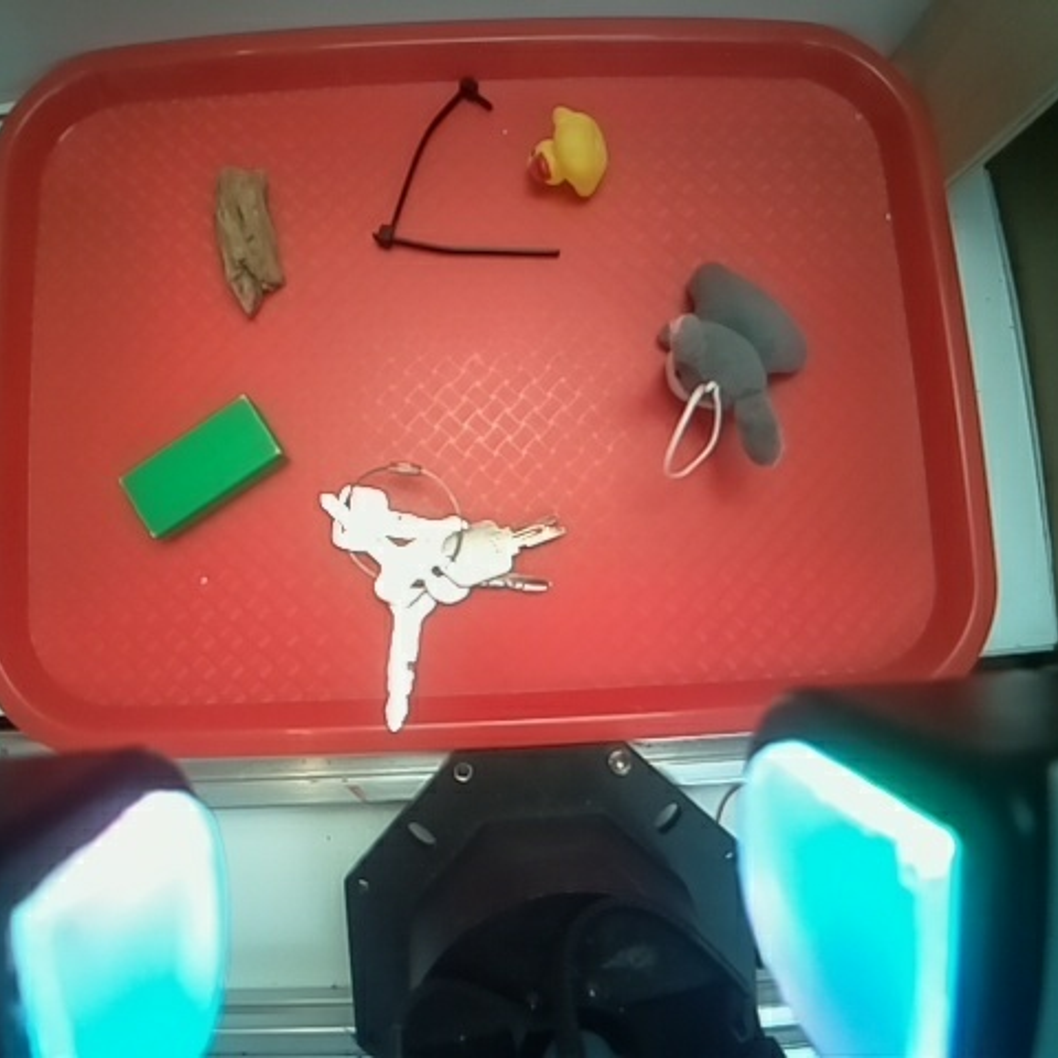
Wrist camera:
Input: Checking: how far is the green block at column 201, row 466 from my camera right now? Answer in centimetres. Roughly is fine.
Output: I'd estimate 31cm.
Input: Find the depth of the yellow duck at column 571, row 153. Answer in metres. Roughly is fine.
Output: Estimated at 0.32m.
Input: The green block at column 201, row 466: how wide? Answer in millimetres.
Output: Approximately 34mm.
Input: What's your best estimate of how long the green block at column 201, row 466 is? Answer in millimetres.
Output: 68mm, roughly.
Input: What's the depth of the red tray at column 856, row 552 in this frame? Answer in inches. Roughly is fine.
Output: That's 13in.
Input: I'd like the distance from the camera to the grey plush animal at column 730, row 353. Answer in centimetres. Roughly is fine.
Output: The depth is 30cm.
